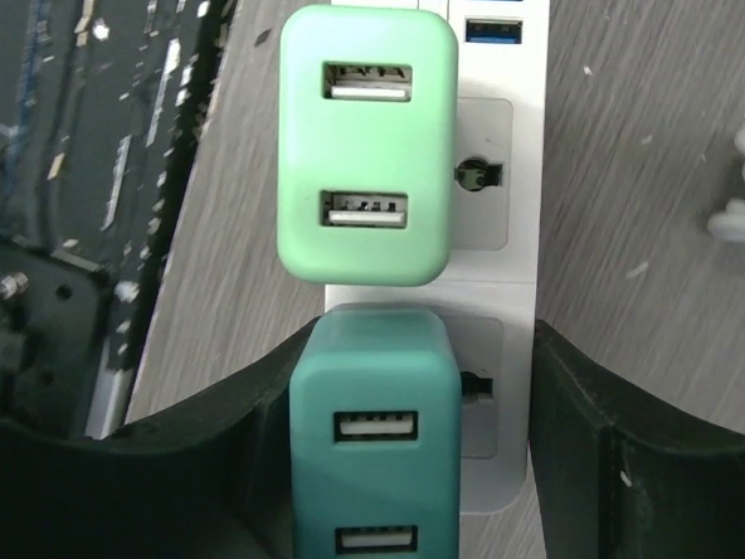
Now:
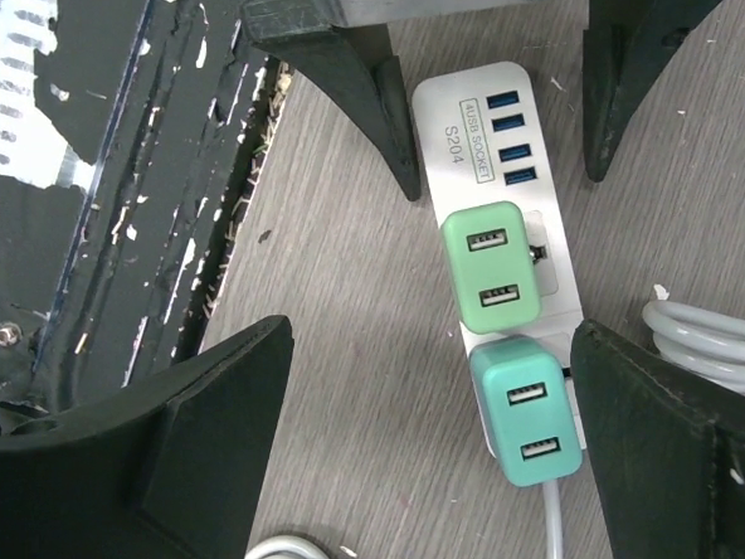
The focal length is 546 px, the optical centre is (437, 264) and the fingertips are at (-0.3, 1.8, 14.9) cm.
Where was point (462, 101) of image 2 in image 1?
out of view
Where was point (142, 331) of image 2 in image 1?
[125, 154]
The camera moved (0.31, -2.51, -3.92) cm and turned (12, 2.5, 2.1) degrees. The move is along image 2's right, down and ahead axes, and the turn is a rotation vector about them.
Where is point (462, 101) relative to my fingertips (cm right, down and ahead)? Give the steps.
In image 1: out of view, so can't triangulate
Estimated depth ~ 21.6 cm
Right of the camera = (x - centre x) * depth / focal length = (462 - 437) * 21.6 / 546 = 1.0 cm
Down from the camera = (y - centre y) * depth / focal length = (101 - 264) * 21.6 / 546 = -6.4 cm
Offset = (right, down, depth) - fingertips = (1.0, -6.4, 21.6) - (-0.3, 1.8, 14.9) = (1.3, -8.2, 6.7) cm
Would closing now pinch that exact spot? no
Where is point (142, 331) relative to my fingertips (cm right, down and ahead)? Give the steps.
In image 1: (125, 154)
Lens distortion: small
Corrected for the turn = (125, 154) rotated by (-12, -2.5, -2.1) degrees = (97, 280)
Shift in y = 280 - 331 = -51 px
Pixels from centre = 280 - 264 = 16 px
Depth = (focal length * move down - pixels from centre * move ahead) / shift = (546 * (-2.51) - 16 * (-3.92)) / (-51) = (-1370.46 - (-62.72)) / (-51) = -1307.74 / (-51) = 25.6 cm
Right of the camera = (x - centre x) * depth / focal length = (142 - 437) * 25.6 / 546 = -13.8 cm
Down from the camera = (y - centre y) * depth / focal length = (331 - 264) * 25.6 / 546 = 3.1 cm
Offset = (right, down, depth) - fingertips = (-13.8, 3.1, 25.6) - (-0.3, 1.8, 14.9) = (-13.5, 1.3, 10.7) cm
Would closing now pinch that exact spot? no
